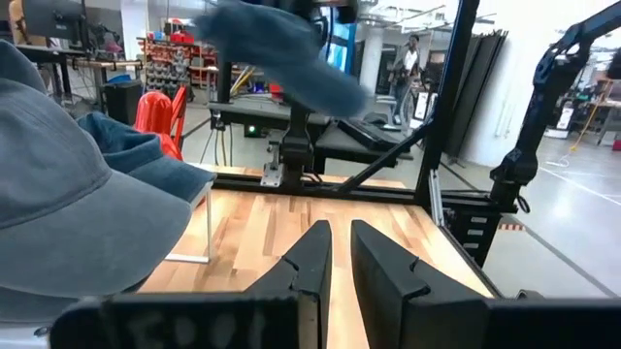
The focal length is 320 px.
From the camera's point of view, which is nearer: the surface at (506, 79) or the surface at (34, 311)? the surface at (34, 311)
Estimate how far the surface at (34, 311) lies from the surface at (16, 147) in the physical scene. 11.0 centimeters
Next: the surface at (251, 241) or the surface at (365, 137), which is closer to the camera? the surface at (251, 241)
